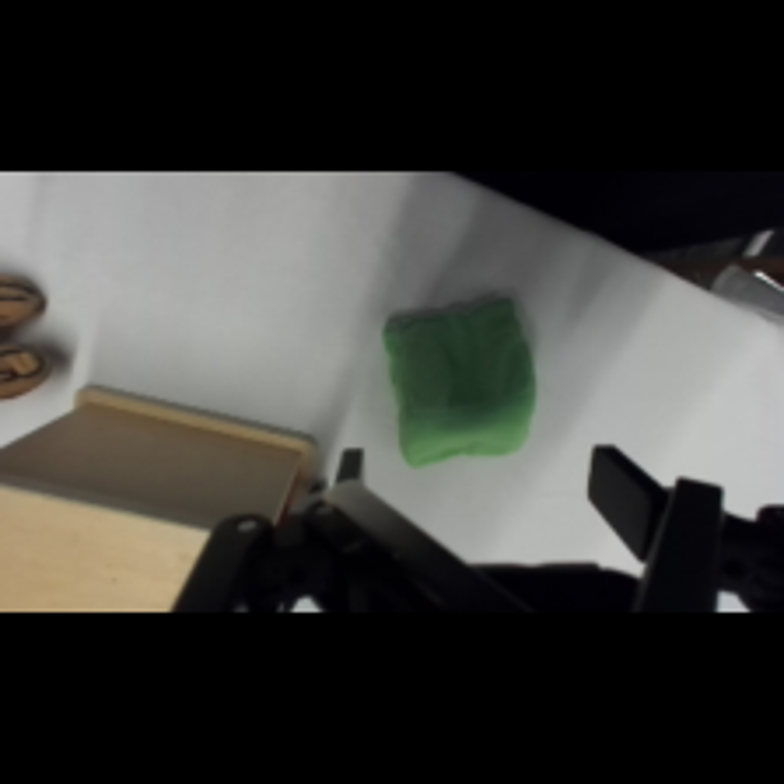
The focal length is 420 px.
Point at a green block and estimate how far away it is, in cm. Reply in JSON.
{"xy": [463, 383], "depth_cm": 22.8}
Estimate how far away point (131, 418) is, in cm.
25.5
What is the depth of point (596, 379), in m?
0.271
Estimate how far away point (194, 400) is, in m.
0.268
